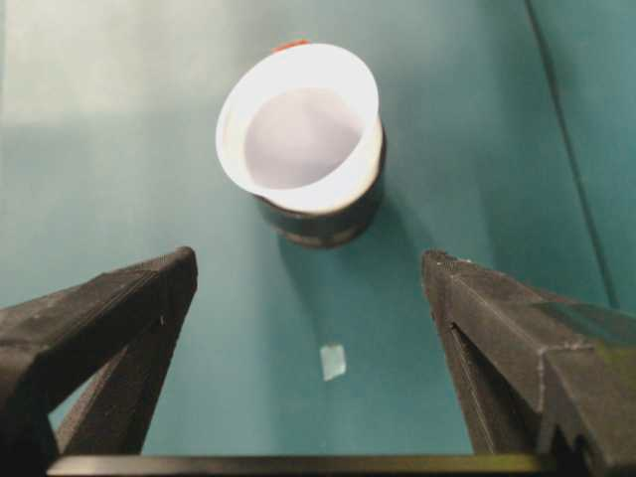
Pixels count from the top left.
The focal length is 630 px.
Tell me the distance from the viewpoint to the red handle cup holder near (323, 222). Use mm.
301 millimeters
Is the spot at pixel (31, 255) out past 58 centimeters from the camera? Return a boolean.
False
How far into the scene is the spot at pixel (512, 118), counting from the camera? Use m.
0.362 meters
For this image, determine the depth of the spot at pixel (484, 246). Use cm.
34.2 centimeters
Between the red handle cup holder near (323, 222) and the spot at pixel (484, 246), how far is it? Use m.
0.098 meters
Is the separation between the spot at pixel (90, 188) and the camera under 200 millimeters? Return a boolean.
False
